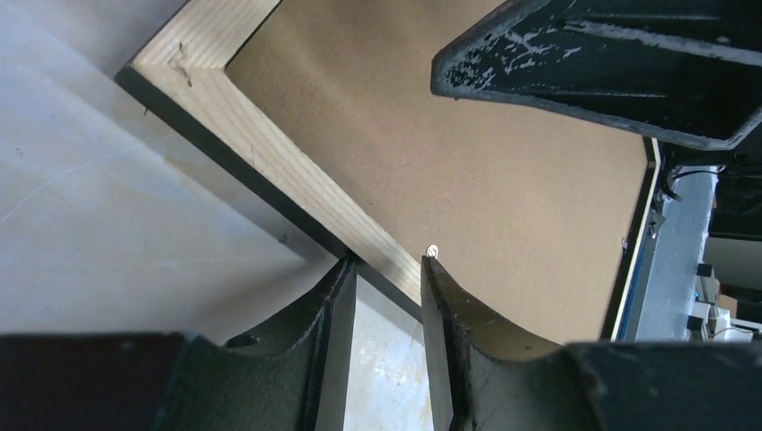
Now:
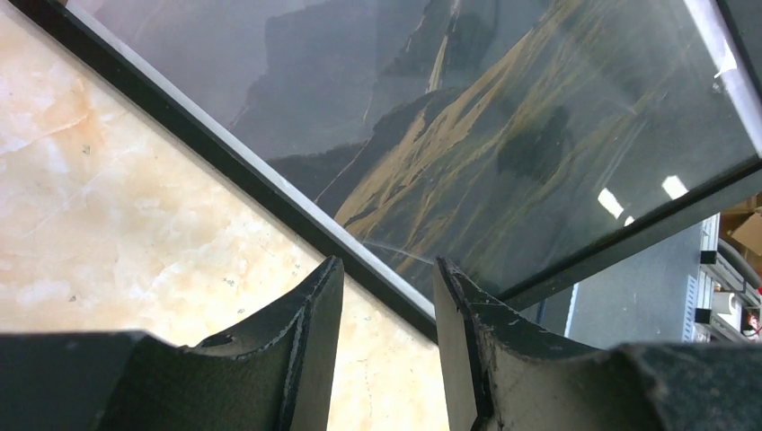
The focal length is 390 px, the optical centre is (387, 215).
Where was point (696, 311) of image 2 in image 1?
[687, 317]
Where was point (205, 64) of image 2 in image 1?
out of view
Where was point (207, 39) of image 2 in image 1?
out of view
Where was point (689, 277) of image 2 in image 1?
[689, 286]
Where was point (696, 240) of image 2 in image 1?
[696, 252]
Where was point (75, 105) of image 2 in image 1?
out of view
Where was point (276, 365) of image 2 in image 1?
on the gripper
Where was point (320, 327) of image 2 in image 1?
on the gripper
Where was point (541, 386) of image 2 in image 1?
on the gripper
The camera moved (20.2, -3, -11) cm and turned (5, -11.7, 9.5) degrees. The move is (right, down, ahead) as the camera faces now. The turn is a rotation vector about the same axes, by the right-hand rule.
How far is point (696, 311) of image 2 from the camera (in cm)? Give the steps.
In image 1: (687, 317)
Lens distortion: small
Without the rotation = (687, 317) rotated by (-5, 11.7, -9.5) degrees = (871, 309)
Disparity in x = 871 − 696 = 175 px
Pixels from centre = 871 − 387 = 484 px
Depth = (focal length × move right − pixels from centre × move ahead) ÷ disparity = (390 × 20.2 − 484 × (-11)) ÷ 175 = (7878 − (-5324)) ÷ 175 = 13202 ÷ 175 = 75.4 cm
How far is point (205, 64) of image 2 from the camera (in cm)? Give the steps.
In image 1: out of view, so can't triangulate
Depth by eye ≈ 28.8 cm
